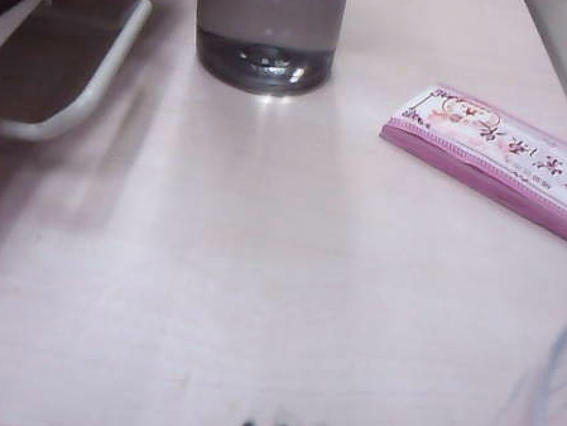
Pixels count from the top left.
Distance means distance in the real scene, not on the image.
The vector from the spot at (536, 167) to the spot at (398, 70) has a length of 9.9 cm.
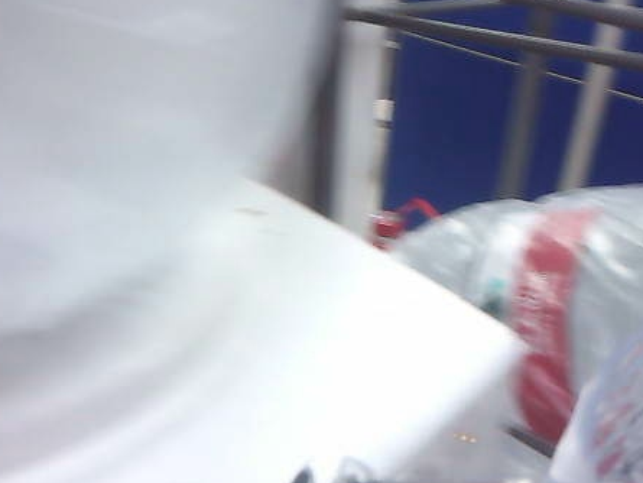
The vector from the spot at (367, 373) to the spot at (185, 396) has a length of 6.2 cm.
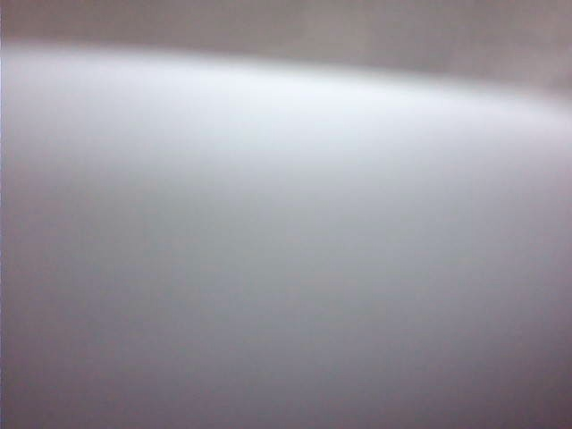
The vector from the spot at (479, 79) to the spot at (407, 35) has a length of 0.8 cm.
